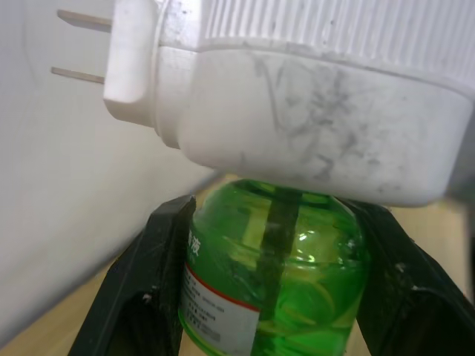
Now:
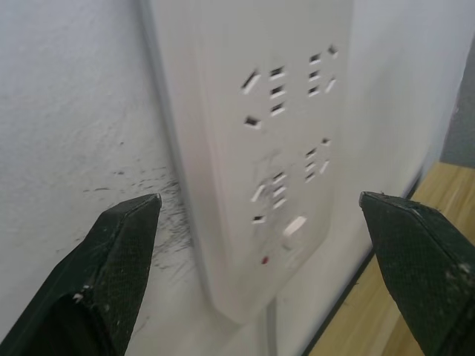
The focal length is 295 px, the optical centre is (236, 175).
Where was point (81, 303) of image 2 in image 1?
on the gripper
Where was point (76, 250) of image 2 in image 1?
on the gripper
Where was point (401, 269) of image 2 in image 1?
on the gripper
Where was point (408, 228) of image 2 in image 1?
on the gripper
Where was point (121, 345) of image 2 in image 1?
on the gripper
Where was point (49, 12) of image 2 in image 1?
out of view
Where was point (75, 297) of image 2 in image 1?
on the gripper
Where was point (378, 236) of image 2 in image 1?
on the gripper
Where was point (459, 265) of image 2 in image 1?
on the gripper
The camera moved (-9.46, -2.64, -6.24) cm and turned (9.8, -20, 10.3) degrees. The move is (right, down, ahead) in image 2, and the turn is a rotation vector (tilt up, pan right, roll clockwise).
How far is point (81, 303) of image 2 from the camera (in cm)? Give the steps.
Same point in image 1: it moves with the camera, so can't triangulate
Estimated depth ≈ 5.7 cm
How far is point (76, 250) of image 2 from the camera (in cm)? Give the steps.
Same point in image 1: it moves with the camera, so can't triangulate
Estimated depth ≈ 6.7 cm
